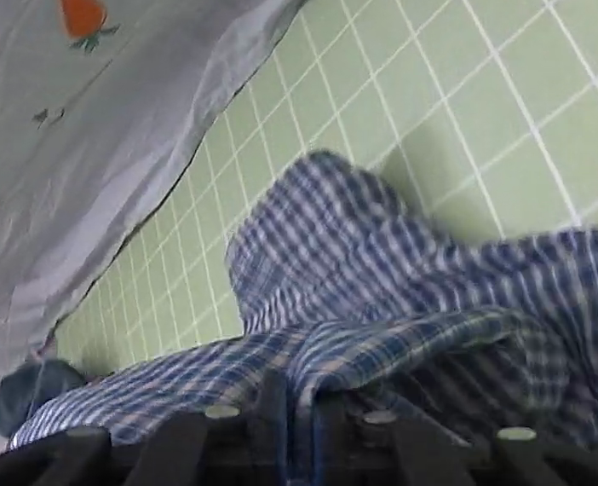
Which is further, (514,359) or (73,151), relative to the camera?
(73,151)

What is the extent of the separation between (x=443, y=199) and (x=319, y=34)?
0.17 meters

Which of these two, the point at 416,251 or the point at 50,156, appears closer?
the point at 416,251

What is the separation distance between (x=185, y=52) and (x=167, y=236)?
0.27 meters

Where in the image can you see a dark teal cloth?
[31, 394]

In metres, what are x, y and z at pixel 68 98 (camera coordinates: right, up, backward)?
(-0.163, 0.101, -0.421)

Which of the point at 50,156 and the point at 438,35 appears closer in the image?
the point at 438,35

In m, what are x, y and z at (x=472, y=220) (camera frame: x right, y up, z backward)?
(0.095, 0.012, -0.341)

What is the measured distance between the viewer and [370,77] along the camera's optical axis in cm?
41.6

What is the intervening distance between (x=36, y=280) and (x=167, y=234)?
206 millimetres

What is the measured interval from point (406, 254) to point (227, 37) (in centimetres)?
20.6

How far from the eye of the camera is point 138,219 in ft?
2.18

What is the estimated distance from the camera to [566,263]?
0.884ft

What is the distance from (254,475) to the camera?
93 millimetres

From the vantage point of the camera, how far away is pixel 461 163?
351mm

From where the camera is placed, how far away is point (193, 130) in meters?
0.56

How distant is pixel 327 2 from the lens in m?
0.42

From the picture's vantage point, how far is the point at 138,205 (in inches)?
25.21
